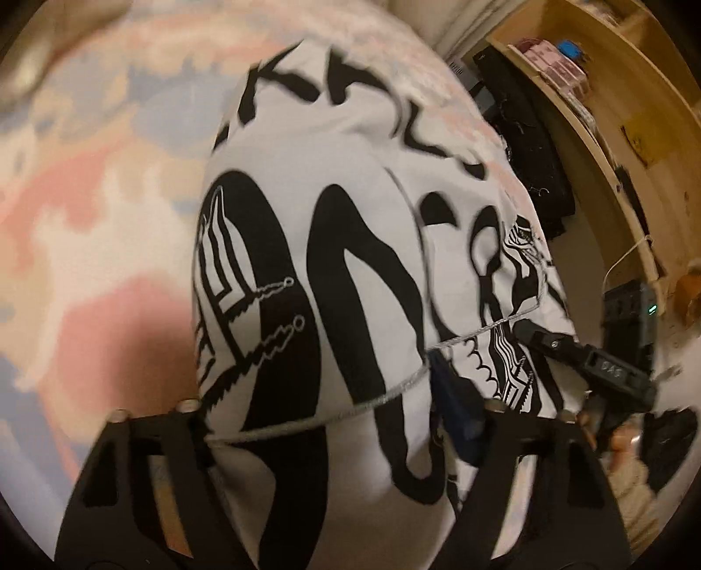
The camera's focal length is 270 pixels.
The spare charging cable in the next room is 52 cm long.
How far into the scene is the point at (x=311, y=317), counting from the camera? 70 mm
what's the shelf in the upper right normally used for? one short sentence It's used for storing things.
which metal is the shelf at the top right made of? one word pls Wood
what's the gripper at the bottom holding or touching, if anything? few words White fabric with black print
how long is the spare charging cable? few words 52 cm
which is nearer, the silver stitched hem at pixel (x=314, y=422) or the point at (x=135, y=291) The silver stitched hem at pixel (x=314, y=422)
